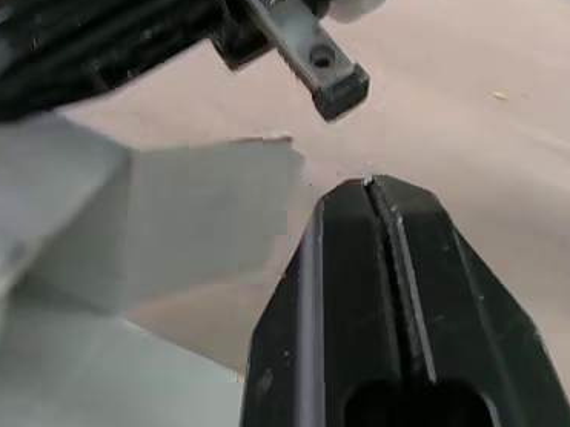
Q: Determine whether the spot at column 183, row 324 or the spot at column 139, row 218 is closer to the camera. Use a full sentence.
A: In the comparison between the spot at column 183, row 324 and the spot at column 139, row 218, the closer to the camera is the spot at column 139, row 218.
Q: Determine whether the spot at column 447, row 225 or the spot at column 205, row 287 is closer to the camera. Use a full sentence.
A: In the comparison between the spot at column 447, row 225 and the spot at column 205, row 287, the closer to the camera is the spot at column 447, row 225.
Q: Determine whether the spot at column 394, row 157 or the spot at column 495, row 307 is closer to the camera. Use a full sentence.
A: In the comparison between the spot at column 394, row 157 and the spot at column 495, row 307, the closer to the camera is the spot at column 495, row 307.
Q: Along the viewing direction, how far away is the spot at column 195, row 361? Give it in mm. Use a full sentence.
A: In camera coordinates, the spot at column 195, row 361 has a depth of 216 mm.
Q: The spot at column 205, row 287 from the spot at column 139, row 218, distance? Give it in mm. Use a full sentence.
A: The real-world distance between the spot at column 205, row 287 and the spot at column 139, row 218 is approximately 62 mm.
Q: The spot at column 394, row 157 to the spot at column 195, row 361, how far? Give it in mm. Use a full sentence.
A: The real-world distance between the spot at column 394, row 157 and the spot at column 195, row 361 is approximately 157 mm.
